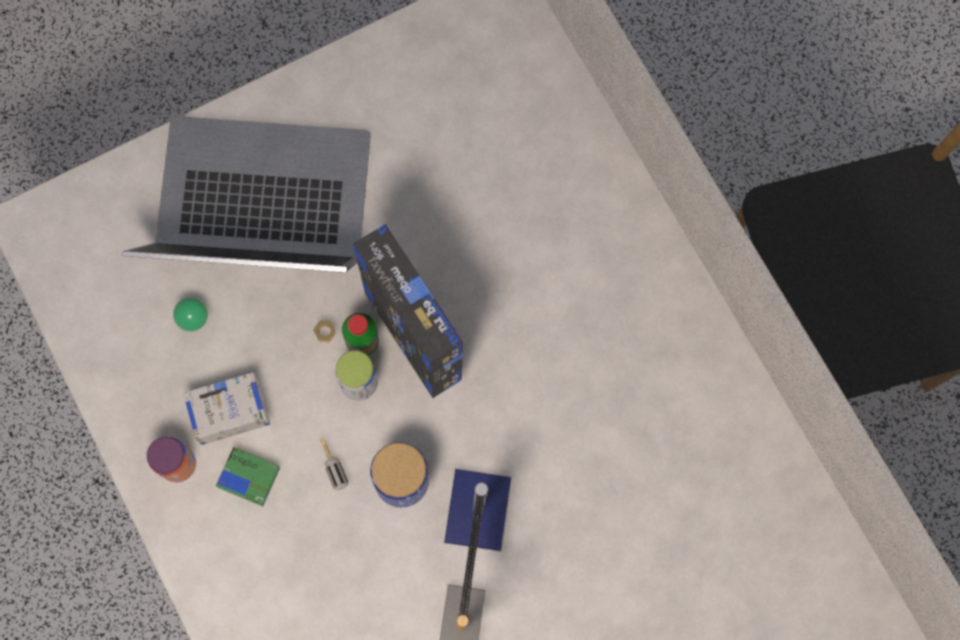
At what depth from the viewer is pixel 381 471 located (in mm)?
2159

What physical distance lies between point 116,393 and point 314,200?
1.489 ft

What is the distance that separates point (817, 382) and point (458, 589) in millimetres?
642

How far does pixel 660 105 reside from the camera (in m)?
2.228

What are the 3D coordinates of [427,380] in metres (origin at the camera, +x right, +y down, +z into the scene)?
(-0.082, 0.095, 2.230)

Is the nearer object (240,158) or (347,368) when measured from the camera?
(347,368)

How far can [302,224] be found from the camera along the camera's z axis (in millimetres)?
2380

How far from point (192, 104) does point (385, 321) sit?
3.843 feet

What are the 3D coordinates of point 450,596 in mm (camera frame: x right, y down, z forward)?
(-46, 435, 2241)

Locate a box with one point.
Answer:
[226, 408]

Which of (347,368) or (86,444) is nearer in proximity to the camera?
(347,368)

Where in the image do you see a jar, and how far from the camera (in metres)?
[356,375], 2.215 metres

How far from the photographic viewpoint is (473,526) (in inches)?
81.15

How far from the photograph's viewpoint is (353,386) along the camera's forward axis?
2213mm

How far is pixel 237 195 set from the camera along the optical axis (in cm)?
239.0

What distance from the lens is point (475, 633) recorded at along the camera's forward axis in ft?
7.312

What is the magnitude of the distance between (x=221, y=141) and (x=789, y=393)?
1.032 m

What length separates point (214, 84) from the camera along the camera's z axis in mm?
3260

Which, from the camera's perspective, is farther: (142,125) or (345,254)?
(142,125)
